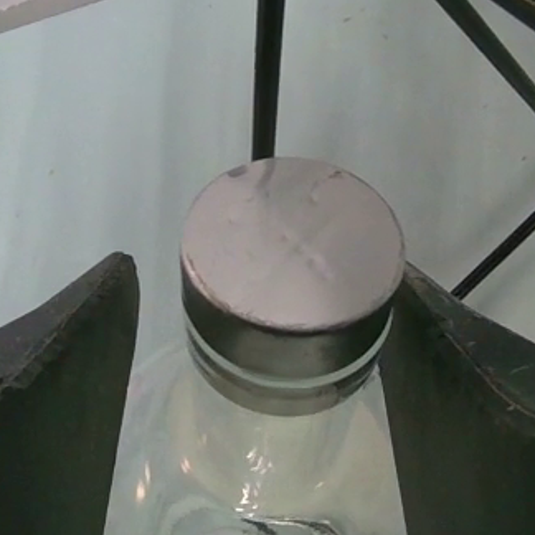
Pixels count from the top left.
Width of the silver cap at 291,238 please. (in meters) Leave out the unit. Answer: 0.030
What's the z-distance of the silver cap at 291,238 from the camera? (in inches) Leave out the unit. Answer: 4.0
